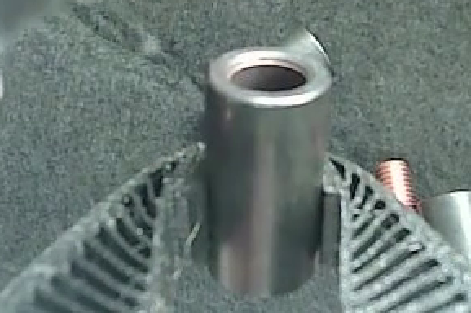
the dark sleeve size along longest axis (cm) ... 4.0
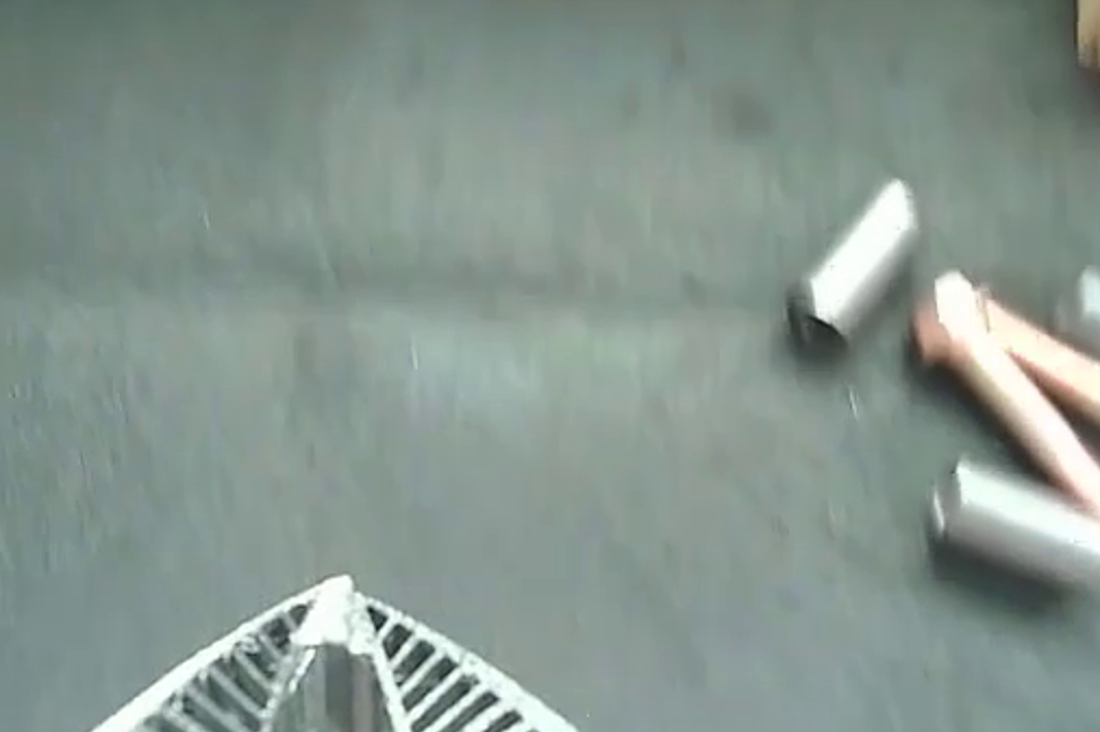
the sleeve size along longest axis (cm) ... 4.5
